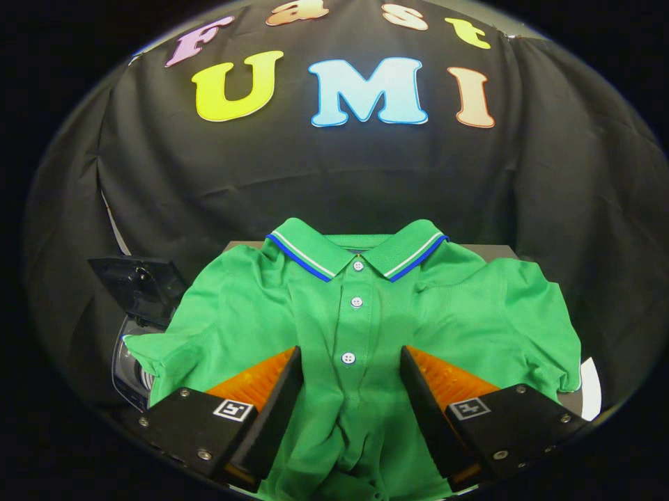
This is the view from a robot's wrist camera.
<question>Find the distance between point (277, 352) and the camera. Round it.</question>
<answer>Looks like 15 cm.</answer>
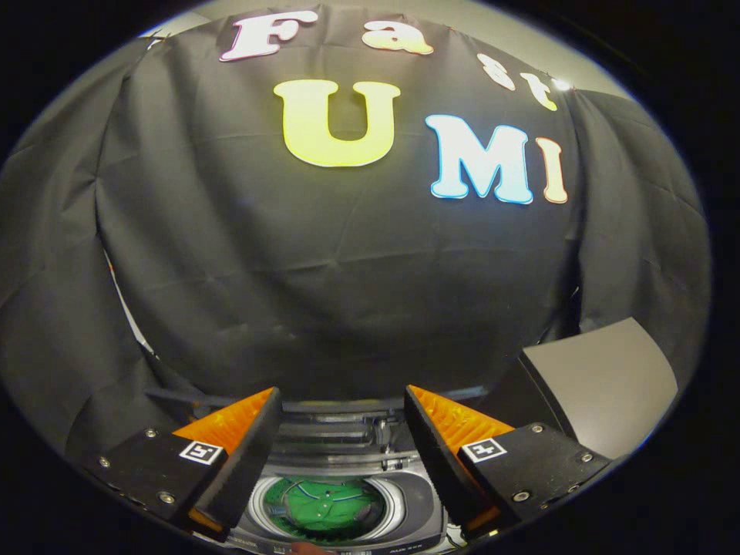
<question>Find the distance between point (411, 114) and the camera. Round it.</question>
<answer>Looks like 54 cm.</answer>
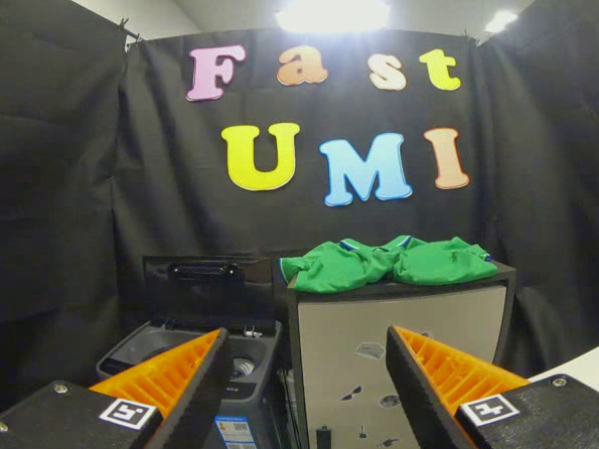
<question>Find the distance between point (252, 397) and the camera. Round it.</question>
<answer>Looks like 41 cm.</answer>
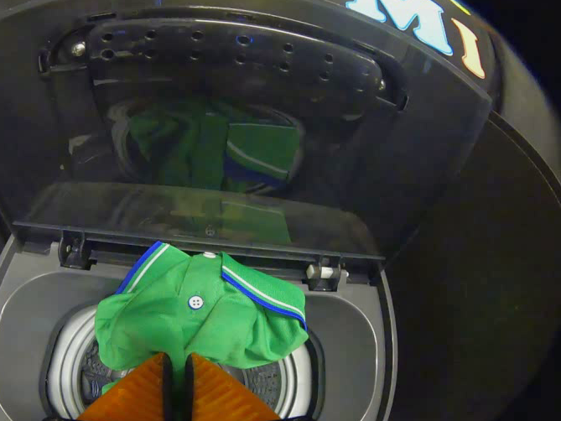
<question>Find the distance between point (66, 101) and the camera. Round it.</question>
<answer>Looks like 11 cm.</answer>
